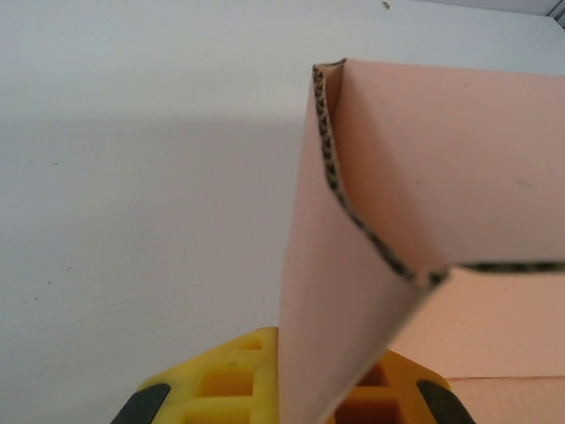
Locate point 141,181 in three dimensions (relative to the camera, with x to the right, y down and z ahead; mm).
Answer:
(-85, -18, 215)

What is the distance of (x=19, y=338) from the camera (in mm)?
158

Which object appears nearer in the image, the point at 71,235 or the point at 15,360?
the point at 15,360

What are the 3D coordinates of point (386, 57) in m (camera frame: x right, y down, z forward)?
(0.108, -0.159, 0.366)

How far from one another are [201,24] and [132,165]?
160 mm

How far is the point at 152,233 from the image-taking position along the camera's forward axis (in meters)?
0.20

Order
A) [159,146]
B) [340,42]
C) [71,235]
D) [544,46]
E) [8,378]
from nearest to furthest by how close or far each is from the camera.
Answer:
1. [8,378]
2. [71,235]
3. [159,146]
4. [340,42]
5. [544,46]

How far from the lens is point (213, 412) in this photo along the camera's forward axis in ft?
0.19

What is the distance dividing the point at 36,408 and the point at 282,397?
0.14 metres

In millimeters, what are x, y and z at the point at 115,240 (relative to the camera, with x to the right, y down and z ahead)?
(-91, 15, 193)

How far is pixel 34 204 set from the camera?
0.19 m

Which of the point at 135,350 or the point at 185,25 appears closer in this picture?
the point at 135,350

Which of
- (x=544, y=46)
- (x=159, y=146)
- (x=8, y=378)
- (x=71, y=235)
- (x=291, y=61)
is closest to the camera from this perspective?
(x=8, y=378)

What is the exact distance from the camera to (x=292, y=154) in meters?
0.26

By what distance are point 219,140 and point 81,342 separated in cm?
14.7

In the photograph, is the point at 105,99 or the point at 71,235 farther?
the point at 105,99

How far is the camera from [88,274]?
0.18 meters

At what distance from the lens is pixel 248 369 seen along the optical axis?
7.0 cm

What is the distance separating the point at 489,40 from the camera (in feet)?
1.51

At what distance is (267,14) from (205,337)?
11.84 inches

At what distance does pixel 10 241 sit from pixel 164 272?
0.08 metres

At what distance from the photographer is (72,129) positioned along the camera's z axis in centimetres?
21.8

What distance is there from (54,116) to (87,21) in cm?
9.5
